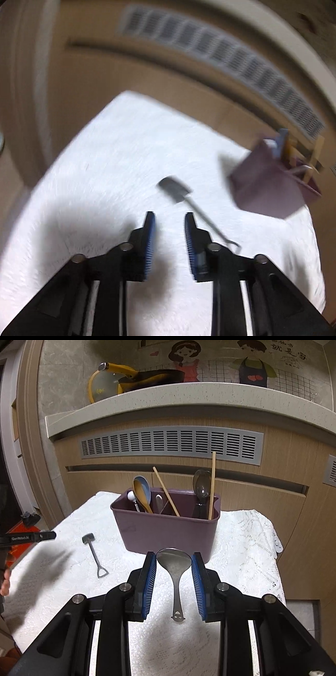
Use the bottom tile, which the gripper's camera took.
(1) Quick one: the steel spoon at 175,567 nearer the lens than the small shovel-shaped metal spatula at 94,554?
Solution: Yep
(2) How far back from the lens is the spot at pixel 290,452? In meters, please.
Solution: Approximately 0.271 m
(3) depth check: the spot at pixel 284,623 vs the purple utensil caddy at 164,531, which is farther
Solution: The purple utensil caddy at 164,531
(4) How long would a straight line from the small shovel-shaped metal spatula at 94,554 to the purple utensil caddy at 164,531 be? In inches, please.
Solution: Approximately 6.9 in
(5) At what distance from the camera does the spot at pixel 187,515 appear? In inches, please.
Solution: Approximately 12.2 in
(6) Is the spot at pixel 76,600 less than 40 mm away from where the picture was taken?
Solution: Nope
